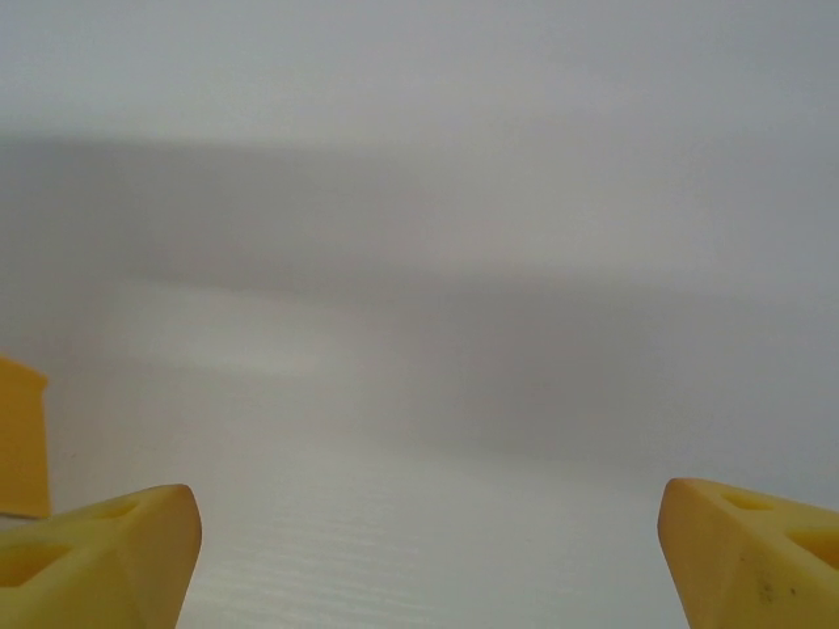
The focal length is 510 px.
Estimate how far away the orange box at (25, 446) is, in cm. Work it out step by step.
Physical span ≈ 7.3 cm
Edges: (25, 366), (25, 516)
Apparent span = 516 - 366 = 150 px
Distance = focal length * physical span / apparent span = 510 * 7.3 / 150 = 24.8 cm
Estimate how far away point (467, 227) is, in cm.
28.1
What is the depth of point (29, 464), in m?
0.232
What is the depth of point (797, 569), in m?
0.062
